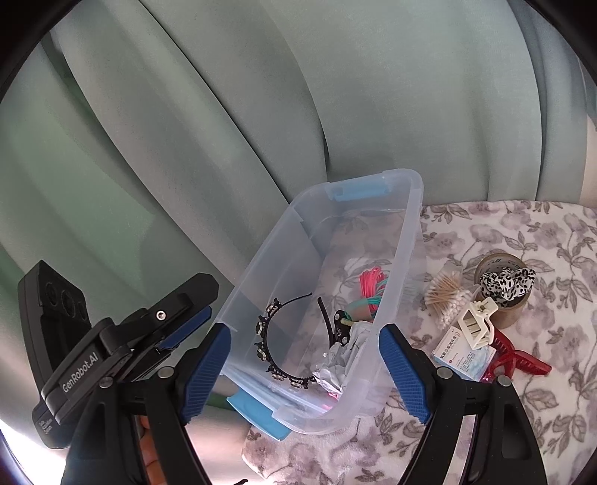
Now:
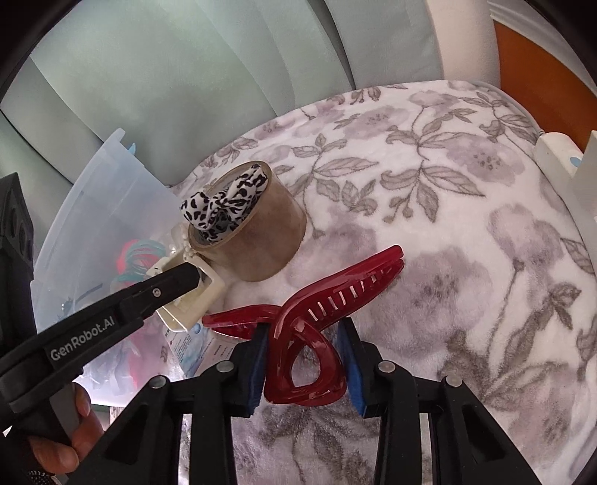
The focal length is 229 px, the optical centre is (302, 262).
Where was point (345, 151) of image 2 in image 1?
[537, 254]
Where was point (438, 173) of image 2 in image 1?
[577, 285]
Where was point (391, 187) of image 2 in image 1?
[560, 288]
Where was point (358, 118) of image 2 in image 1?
[540, 228]
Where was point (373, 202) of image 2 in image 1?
[553, 295]
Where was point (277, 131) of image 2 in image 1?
[486, 212]
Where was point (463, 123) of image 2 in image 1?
[589, 251]
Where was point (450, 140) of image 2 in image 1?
[583, 263]
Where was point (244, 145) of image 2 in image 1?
[457, 212]
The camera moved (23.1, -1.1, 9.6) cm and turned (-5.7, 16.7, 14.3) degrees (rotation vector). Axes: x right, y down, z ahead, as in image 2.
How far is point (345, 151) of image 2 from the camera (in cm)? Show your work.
Same point in image 1: (537, 254)
Lens distortion: too large to triangulate
Depth ~ 19.9 cm
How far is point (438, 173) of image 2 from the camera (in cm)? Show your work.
Same point in image 1: (577, 285)
Lens distortion: too large to triangulate
Depth ~ 14.2 cm
